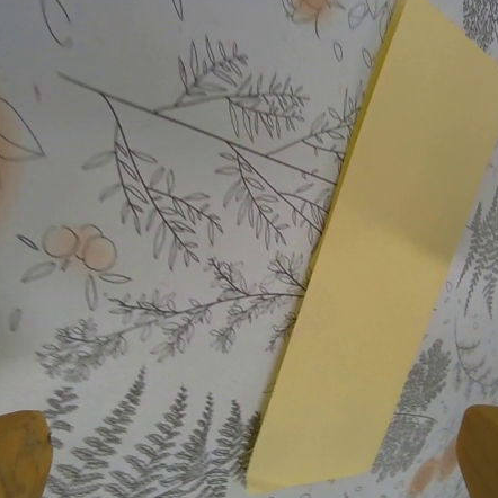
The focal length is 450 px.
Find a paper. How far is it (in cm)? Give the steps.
Position in the image: (394, 254)
Opposite edges: (305, 483), (461, 30)
Size in the image = √((461 − 305)² + (483 − 30)²) = 479 px
True size ≈ 21.4 cm
Depth = focal length × true size / size in the image = 450 × 21.4 / 479 = 20.1 cm
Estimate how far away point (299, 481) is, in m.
0.20
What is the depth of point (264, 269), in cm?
15.4
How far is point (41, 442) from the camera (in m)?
0.09
